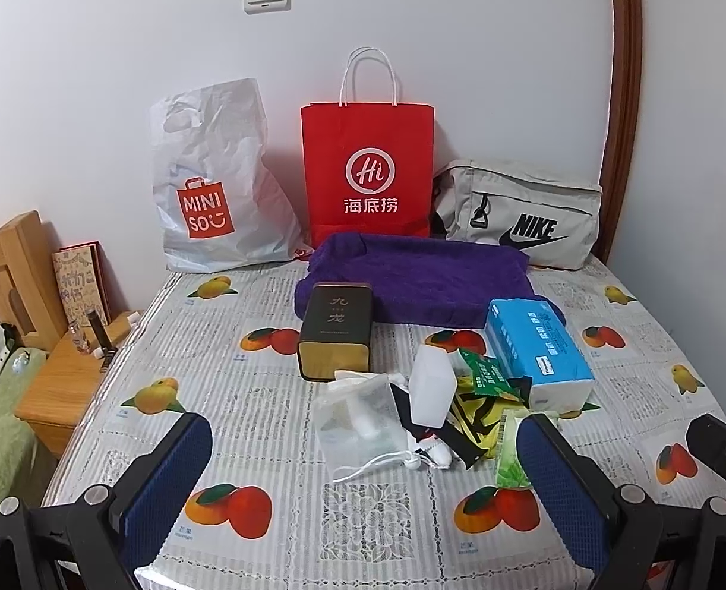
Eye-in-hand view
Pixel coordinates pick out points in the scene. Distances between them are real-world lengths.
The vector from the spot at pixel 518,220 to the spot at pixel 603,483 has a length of 24.9 inches.
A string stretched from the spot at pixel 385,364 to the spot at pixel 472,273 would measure 10.7 inches.
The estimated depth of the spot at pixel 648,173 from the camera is 24.6 inches.
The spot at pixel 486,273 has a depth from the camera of 24.4 inches.
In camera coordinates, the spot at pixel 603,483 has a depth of 2.6 inches.
